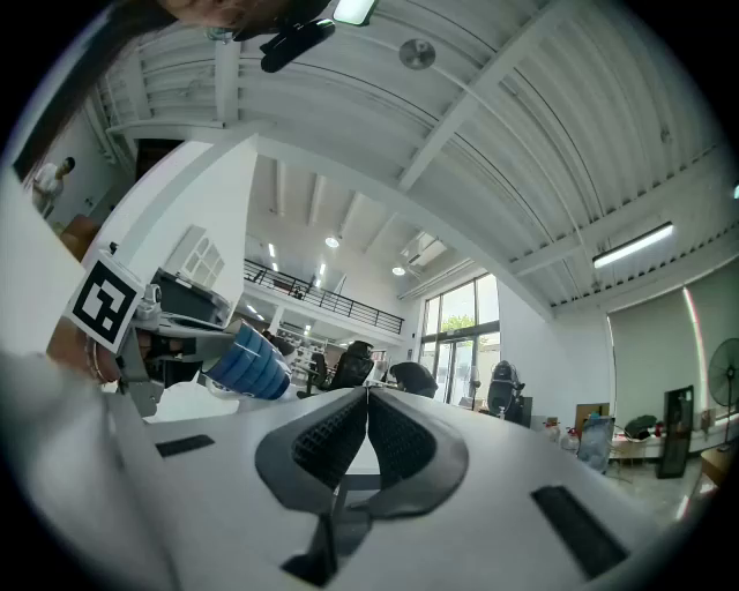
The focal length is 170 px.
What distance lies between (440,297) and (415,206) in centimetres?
582.8

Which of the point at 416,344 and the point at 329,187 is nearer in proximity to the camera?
the point at 329,187

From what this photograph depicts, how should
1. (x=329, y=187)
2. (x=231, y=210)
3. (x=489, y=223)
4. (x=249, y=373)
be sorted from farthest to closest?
(x=329, y=187)
(x=231, y=210)
(x=489, y=223)
(x=249, y=373)

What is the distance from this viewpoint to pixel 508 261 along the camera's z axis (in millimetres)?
1993

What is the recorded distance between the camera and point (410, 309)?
7804 millimetres

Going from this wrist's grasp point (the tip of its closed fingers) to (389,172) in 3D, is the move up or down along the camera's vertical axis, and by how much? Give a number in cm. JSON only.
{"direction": "up", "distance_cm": 126.6}

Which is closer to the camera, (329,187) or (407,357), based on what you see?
(329,187)

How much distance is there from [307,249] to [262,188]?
9.658ft

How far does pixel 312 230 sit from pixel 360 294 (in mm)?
3493

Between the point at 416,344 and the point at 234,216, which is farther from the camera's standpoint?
the point at 416,344

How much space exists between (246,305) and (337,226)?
5.04 meters

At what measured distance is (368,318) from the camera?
7.46m

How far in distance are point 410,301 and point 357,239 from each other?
370.9 centimetres

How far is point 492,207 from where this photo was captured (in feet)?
4.84

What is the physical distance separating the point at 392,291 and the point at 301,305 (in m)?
4.11

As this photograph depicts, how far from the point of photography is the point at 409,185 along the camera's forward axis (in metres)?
1.39

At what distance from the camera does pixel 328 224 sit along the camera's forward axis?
22.301 feet

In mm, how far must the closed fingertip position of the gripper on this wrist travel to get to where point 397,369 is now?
2325

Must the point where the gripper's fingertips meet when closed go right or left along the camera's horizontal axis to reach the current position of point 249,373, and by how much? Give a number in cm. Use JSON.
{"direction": "left", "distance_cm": 13.8}

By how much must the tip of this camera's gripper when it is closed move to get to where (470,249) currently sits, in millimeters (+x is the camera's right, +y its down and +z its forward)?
(1165, -637, 1691)

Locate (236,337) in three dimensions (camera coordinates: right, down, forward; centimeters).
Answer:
(-15.2, 4.2, 16.7)

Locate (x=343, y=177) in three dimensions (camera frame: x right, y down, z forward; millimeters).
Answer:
(-239, -1118, 1371)

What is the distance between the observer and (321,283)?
7164mm

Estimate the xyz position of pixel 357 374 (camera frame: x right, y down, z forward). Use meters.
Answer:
(-0.129, 0.761, 1.705)

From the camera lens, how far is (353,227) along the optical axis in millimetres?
6680

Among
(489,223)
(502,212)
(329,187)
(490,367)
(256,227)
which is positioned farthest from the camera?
(256,227)

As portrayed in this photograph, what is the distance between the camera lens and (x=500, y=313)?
12.814 feet
